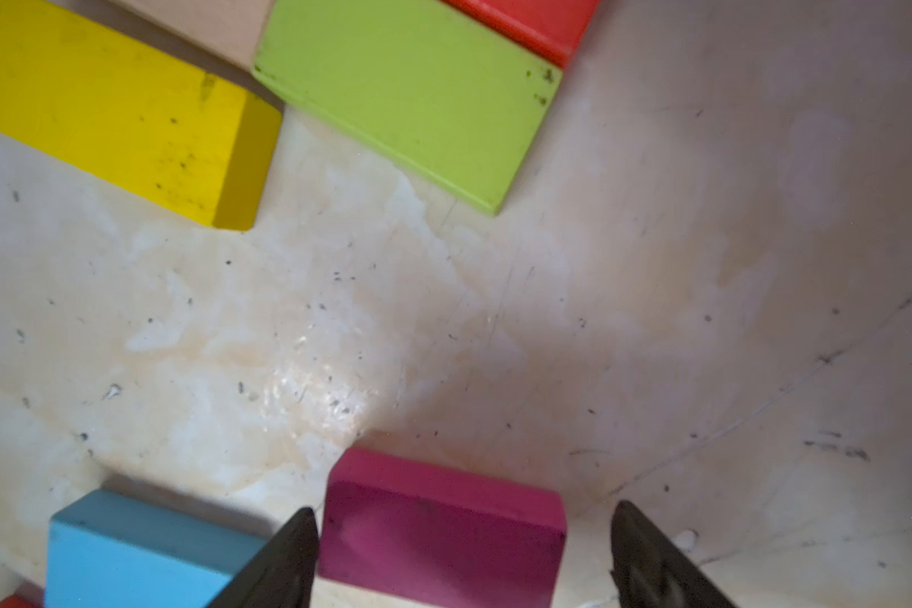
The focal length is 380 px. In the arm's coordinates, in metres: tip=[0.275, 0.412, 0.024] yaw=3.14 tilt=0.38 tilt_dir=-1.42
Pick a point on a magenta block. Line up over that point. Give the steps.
Magenta block: pixel (443, 548)
Spot straight below the gripper: (459, 534)
Error right in the picture: about -0.004 m
Error up in the picture: about -0.003 m
Picture right, in the arm's axes = (cos(yaw), sin(yaw)) = (cos(3.14), sin(3.14)) = (-1.000, 0.002)
Picture up, in the arm's axes = (-sin(yaw), cos(yaw)) = (-0.002, -1.000)
Move = error right * picture right + error up * picture up = -0.004 * (-1.000, 0.002) + (-0.003) * (-0.002, -1.000) = (0.004, 0.003) m
New position = tip + move = (0.275, 0.412) + (0.004, 0.003) = (0.279, 0.415) m
Distance to move = sqrt(0.004^2 + 0.003^2) = 0.005 m
Lined up before the move (within 0.02 m)? 0.005 < 0.02, so yes
